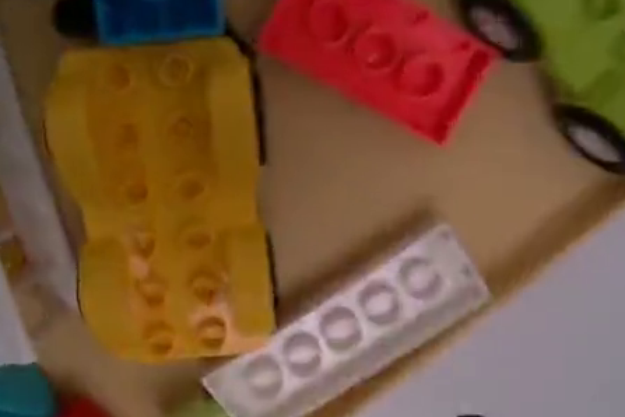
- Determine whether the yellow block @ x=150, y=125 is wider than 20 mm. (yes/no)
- yes
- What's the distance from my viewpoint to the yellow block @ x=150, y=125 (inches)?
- It's 5.9 in away.
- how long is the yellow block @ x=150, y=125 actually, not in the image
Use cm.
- around 9.2 cm
